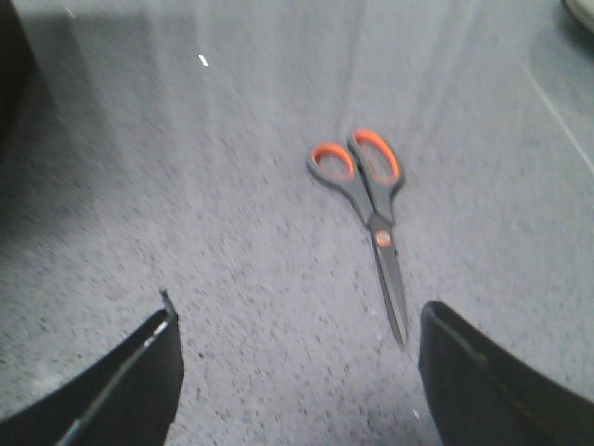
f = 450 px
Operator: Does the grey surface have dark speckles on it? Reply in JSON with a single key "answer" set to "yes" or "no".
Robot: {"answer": "yes"}
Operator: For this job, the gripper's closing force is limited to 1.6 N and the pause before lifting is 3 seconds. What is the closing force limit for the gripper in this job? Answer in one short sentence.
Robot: The gripper's closing force is limited to 1.6 N.
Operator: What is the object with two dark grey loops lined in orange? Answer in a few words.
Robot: A pair of scissors
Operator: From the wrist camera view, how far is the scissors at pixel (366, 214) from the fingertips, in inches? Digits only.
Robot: 9.4
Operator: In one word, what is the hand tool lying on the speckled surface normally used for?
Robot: Cutting
